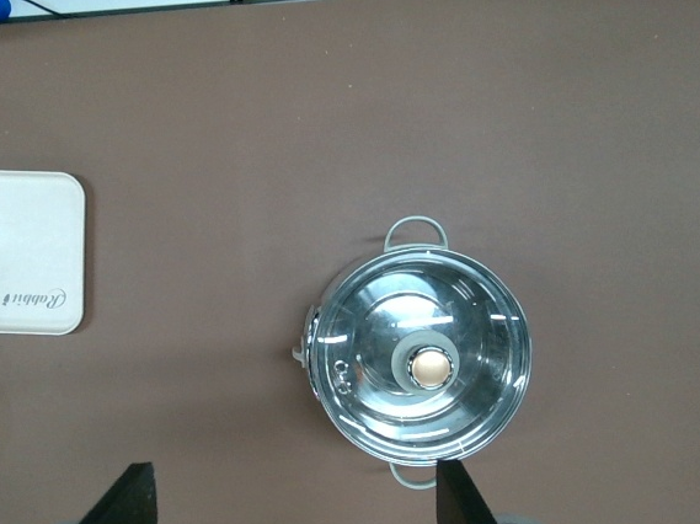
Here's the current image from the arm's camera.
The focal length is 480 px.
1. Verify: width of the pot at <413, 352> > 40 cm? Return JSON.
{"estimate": false}
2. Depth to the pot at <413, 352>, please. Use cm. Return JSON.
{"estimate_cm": 48.3}
